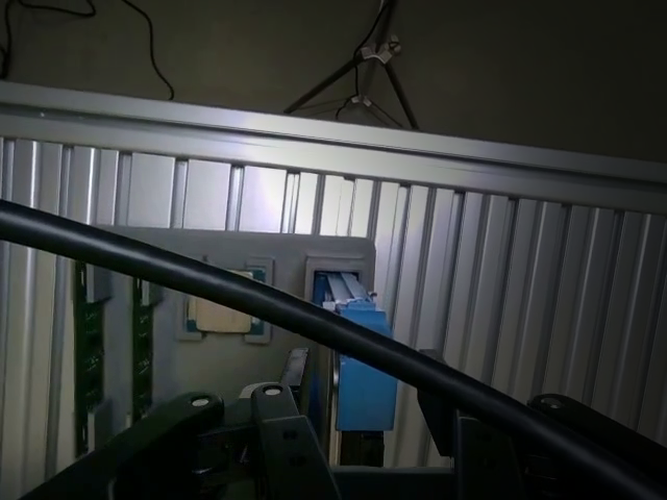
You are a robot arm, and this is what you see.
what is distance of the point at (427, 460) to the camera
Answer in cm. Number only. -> 31.1
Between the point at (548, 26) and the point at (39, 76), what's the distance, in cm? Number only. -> 142.6
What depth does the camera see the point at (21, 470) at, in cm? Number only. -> 30.1
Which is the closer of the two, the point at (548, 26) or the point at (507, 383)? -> point at (507, 383)
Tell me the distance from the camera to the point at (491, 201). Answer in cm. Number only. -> 29.8
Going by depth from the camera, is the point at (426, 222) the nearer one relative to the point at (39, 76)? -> Yes
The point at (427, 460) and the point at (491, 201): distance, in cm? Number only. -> 20.2
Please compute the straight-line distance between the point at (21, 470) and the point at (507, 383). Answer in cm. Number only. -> 36.8
